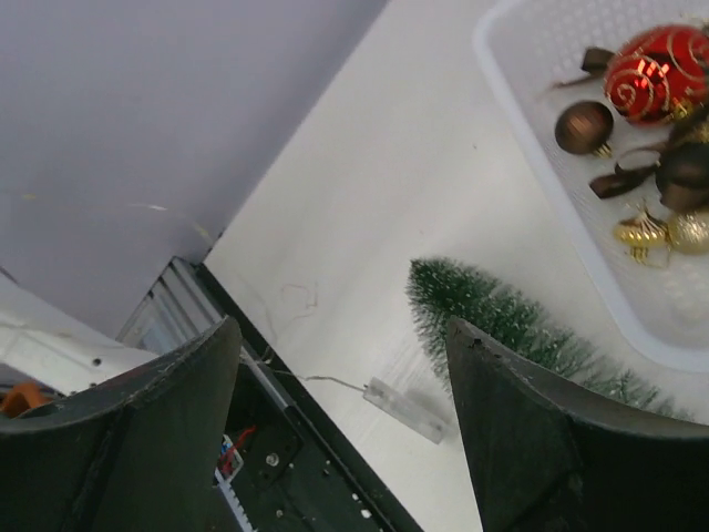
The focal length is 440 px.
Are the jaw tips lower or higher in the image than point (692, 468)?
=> higher
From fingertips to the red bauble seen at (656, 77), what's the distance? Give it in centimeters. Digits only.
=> 33.6
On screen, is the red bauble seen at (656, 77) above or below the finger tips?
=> above
